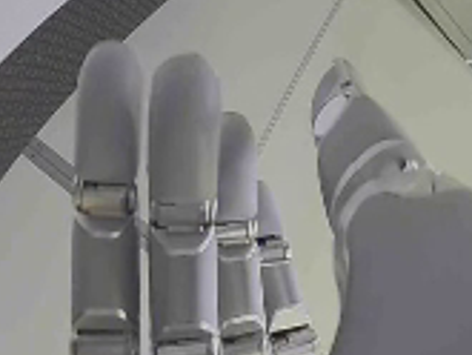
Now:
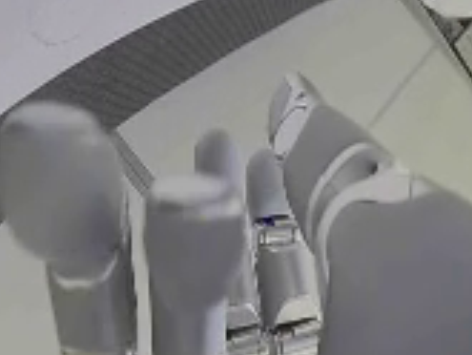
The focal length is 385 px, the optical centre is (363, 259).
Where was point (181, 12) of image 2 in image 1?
[51, 23]
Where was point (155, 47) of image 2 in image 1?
[34, 66]
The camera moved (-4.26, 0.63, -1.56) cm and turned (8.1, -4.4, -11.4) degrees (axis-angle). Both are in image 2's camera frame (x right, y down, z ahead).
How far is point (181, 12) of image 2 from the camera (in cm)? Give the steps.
Same point in image 1: (51, 23)
Lens distortion: too large to triangulate
Depth by eye ~ 26.8 cm
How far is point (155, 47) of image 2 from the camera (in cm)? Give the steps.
Same point in image 1: (34, 66)
Lens distortion: too large to triangulate
Depth by eye ~ 27.4 cm
